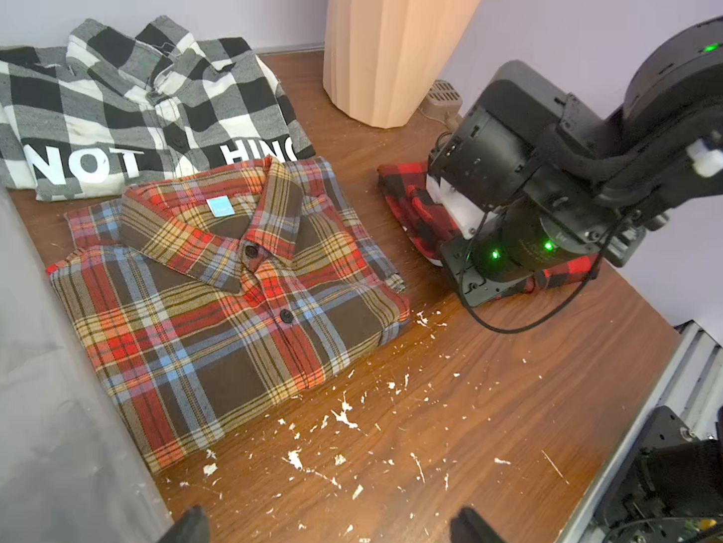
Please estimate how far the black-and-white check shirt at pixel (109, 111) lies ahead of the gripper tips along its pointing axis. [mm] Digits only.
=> 323
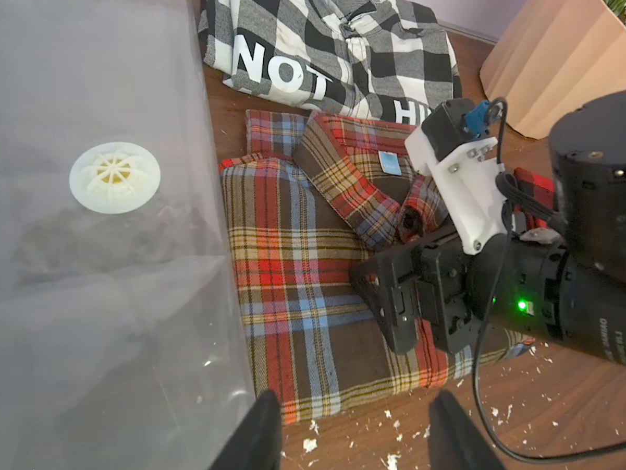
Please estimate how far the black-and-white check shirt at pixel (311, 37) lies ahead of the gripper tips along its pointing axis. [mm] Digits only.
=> 322
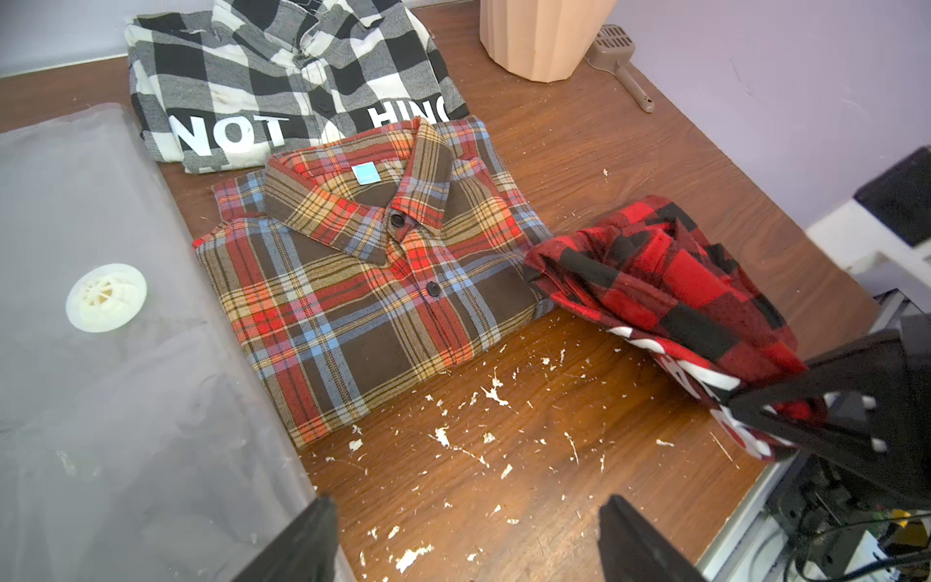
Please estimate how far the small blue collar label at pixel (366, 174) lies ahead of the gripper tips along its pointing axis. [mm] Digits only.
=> 255
